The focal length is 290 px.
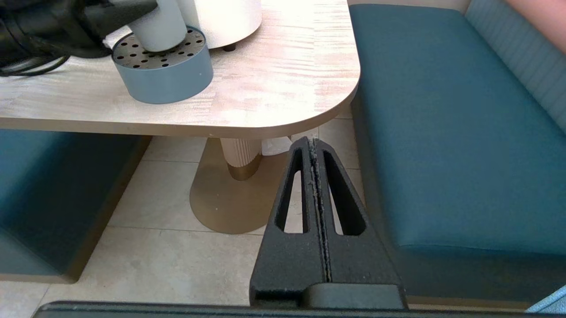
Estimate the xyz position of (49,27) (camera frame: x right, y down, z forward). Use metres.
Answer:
(-0.243, -0.137, 0.295)

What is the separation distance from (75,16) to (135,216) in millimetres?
935

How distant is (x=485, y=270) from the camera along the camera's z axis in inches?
24.34

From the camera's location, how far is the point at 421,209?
1.954 feet

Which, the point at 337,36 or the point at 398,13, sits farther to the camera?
the point at 398,13

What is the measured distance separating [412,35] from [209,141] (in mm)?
970

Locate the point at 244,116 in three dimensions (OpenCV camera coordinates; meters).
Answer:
(-0.048, -0.053, 0.355)

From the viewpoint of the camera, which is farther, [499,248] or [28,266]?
[28,266]

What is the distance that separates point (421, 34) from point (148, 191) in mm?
1252

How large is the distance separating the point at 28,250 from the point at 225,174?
66.0cm

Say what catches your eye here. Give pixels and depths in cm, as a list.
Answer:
- drip tray [161, 66]: 34.3 cm

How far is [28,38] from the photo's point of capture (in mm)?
300

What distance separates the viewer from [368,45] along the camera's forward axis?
1059 millimetres

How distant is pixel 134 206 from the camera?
1.110 metres

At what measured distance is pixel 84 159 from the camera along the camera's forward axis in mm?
890

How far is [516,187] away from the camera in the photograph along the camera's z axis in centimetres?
62.5

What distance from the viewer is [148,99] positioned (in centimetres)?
35.9

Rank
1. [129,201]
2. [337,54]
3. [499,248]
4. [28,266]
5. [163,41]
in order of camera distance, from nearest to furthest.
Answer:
[163,41], [337,54], [499,248], [28,266], [129,201]
